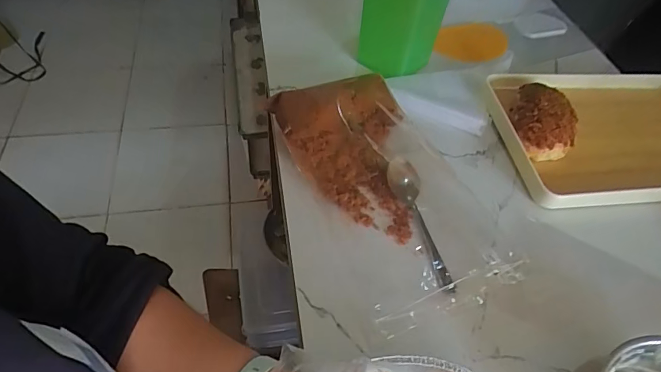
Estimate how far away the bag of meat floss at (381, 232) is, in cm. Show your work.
Endpoints: (359, 75), (411, 329)
Physical size: about 30.2 cm
Size in the image = sqrt((411 - 359)^2 + (329 - 75)^2) = 259 px
Focal length: about 430 px
Distance from the camera = focal length * physical size / size in the image = 430 * 30.2 / 259 = 50.1 cm
